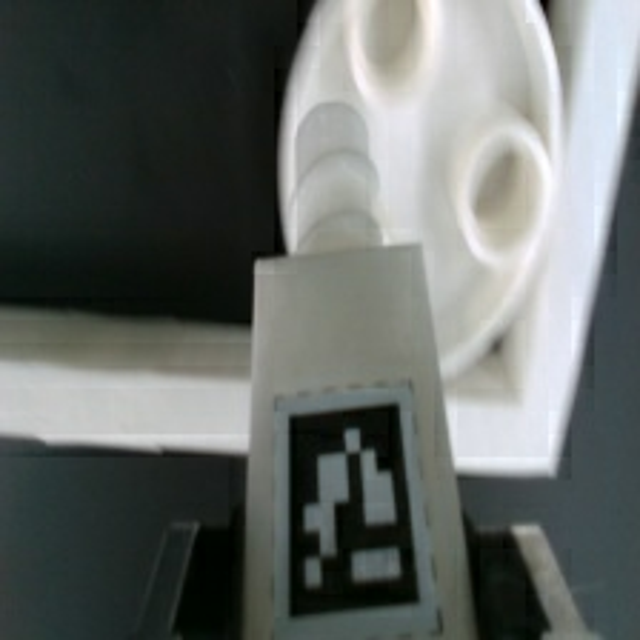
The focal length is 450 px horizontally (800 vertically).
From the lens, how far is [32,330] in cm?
20.2

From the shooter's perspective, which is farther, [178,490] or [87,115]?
[178,490]

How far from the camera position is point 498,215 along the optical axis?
180 mm

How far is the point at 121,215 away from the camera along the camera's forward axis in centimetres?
20.2

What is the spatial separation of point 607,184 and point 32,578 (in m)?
0.291

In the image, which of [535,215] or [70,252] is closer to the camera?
[535,215]

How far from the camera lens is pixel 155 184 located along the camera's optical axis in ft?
0.655

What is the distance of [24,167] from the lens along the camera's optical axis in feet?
0.653

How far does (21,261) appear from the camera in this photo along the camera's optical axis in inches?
8.16

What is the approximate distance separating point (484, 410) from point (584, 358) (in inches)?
2.40

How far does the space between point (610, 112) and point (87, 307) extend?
221 millimetres

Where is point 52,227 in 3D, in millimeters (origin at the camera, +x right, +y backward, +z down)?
(-122, -204, -22)

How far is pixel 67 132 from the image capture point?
19.6 cm

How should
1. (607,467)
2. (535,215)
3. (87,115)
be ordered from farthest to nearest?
(607,467) → (87,115) → (535,215)

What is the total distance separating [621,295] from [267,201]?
162 mm

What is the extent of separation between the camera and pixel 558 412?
0.185 metres

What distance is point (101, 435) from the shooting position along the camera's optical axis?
191 millimetres

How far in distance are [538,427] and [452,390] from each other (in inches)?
1.42

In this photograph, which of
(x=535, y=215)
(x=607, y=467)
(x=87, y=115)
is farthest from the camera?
(x=607, y=467)

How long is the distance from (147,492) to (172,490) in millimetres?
13

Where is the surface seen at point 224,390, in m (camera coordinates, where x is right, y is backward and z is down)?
(-0.042, -0.188, 0.018)

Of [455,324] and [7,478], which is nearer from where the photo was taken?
[455,324]

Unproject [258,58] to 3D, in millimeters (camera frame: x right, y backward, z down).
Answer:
(-28, -189, -60)
